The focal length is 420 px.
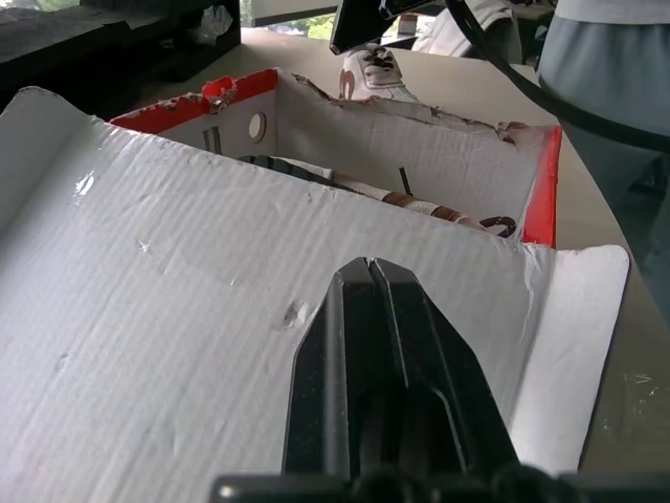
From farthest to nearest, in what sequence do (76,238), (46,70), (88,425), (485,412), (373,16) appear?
(46,70) > (373,16) > (76,238) > (88,425) > (485,412)

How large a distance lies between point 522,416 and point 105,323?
0.400 ft

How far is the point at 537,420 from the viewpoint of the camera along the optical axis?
9.7cm

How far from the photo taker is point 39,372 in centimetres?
12.2

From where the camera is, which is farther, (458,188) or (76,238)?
(458,188)

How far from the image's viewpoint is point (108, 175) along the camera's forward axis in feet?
0.521

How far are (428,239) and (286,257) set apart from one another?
0.045m

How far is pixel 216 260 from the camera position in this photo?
13.3cm

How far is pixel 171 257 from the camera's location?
0.447ft

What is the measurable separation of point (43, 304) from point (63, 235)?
2.7cm

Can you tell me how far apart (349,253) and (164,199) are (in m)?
0.071

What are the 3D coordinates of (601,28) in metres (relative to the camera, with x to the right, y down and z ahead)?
(0.383, -0.324, 0.587)

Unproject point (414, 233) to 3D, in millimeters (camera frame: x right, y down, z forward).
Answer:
(25, -7, 131)

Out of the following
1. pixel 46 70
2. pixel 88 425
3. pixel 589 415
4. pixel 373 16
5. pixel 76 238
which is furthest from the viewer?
pixel 46 70

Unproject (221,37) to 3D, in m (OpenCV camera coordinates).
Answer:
(-0.156, -0.298, 0.564)

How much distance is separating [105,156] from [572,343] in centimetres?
17.3

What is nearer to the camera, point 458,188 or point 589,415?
point 589,415

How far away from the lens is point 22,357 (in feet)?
0.412

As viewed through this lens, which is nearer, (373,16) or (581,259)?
(581,259)

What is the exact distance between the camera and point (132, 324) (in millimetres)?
126

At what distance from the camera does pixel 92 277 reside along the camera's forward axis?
13.7 centimetres

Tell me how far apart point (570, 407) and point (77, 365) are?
132mm

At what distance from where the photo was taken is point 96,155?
0.164 meters
